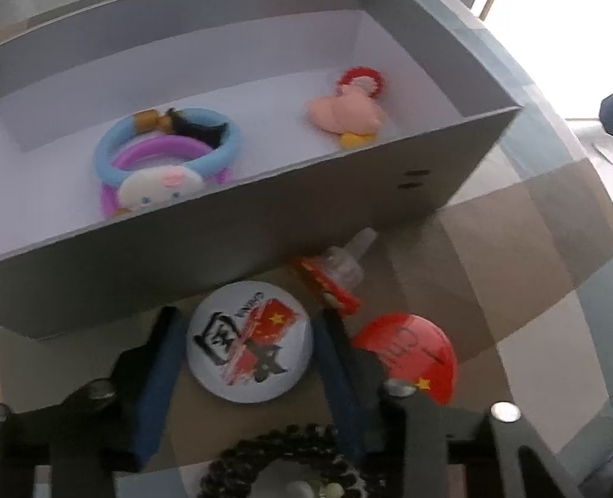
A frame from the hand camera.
A string stretched from point (447, 314) to point (39, 26) would measure 19.1 centimeters.
Of point (450, 50) and point (66, 266), the more distant from the viewpoint is point (450, 50).
The estimated distance from point (273, 323) to point (450, 50) is 11.7 centimeters.
The range from the camera to point (544, 273) is 15.2 centimeters.
Looking through the camera, point (39, 26) is about 9.0 centimeters away.
Relative to the camera, point (447, 314) sits at a depth of 13.7 centimeters.
